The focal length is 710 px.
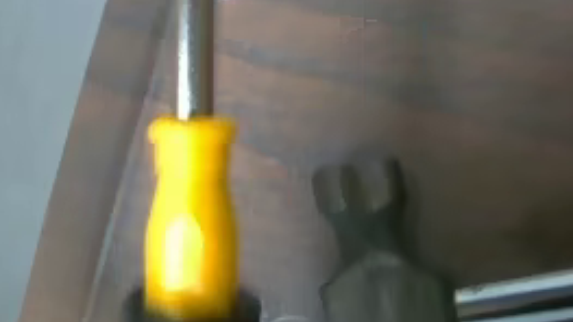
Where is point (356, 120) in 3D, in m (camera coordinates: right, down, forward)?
(0.013, -0.008, 0.150)

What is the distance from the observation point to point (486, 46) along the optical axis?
144mm

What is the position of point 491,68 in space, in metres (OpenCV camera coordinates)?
(0.038, -0.017, 0.143)

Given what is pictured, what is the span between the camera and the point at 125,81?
17.1 cm

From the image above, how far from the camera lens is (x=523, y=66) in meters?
0.14

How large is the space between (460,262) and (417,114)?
0.099ft

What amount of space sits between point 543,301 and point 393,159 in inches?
1.49

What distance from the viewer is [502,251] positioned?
0.14 m

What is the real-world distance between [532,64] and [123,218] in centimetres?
9.3

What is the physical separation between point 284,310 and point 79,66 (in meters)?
0.08

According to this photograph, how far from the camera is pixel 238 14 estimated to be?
0.529 feet

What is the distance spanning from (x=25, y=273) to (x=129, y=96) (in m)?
0.05

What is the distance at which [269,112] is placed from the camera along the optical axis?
156 mm

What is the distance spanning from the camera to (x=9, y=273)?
6.93 inches

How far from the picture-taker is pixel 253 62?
0.520 ft

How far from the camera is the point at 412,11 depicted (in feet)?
0.49

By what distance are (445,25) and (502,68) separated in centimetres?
1.4

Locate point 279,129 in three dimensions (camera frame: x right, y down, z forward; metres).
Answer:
(-0.002, -0.007, 0.155)
